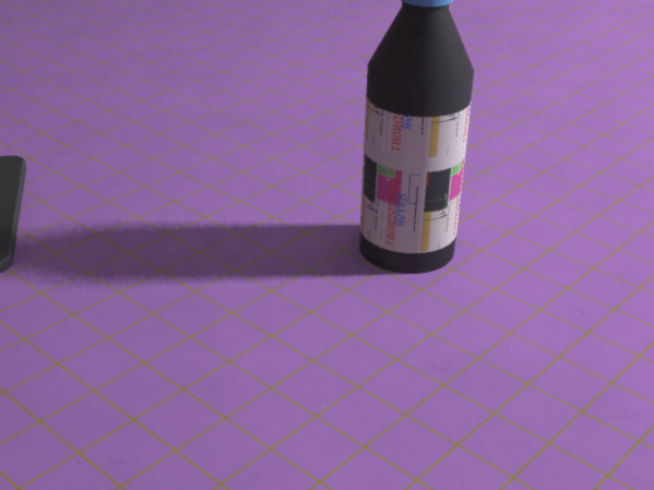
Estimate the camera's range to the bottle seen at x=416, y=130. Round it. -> about 53 cm
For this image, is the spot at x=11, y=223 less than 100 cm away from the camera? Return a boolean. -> true
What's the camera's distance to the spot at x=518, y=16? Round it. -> about 102 cm
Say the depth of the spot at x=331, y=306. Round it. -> about 54 cm
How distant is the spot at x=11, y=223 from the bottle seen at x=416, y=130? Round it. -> about 27 cm
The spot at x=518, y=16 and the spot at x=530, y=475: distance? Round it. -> about 70 cm
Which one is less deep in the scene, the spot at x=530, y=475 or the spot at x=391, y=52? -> the spot at x=530, y=475
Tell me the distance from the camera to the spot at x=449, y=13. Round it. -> about 52 cm
